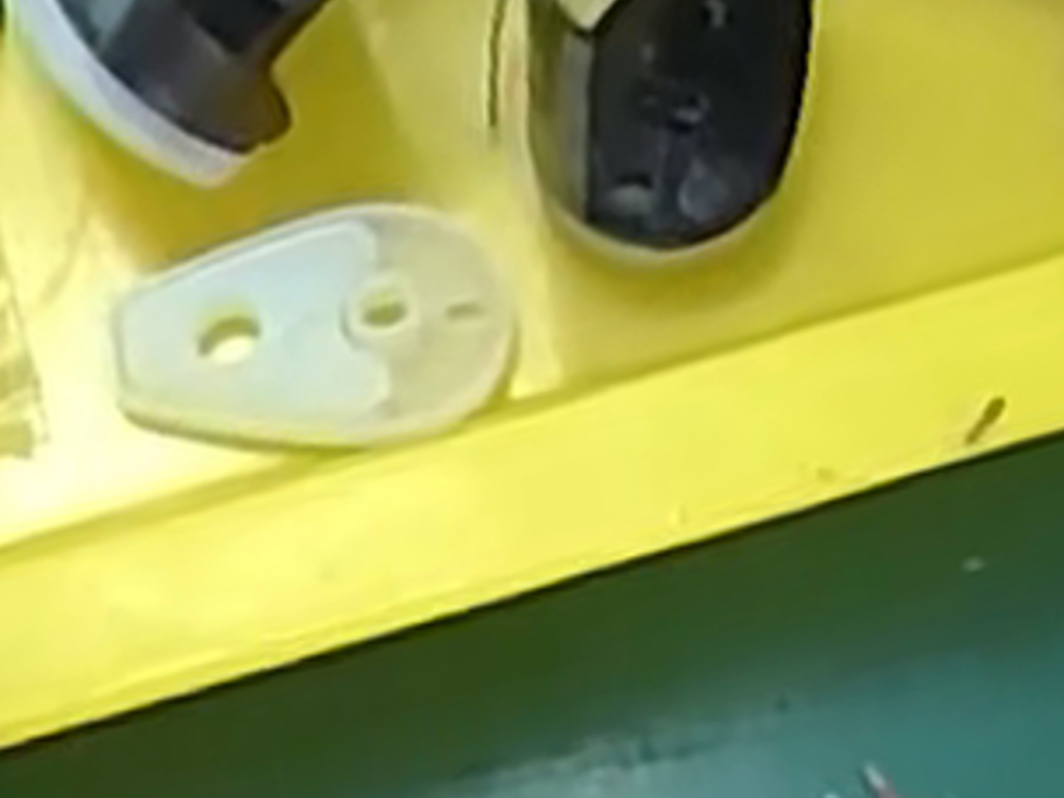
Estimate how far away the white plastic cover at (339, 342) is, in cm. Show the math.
Endpoints: (115, 378), (513, 298)
Physical span: about 3.6 cm
Span in pixels = sqrt((513 - 115)^2 + (378 - 298)^2) = 406 px
Focal length: about 2690 px
Distance from the camera = focal length * physical span / span in pixels = 2690 * 3.6 / 406 = 23.9 cm
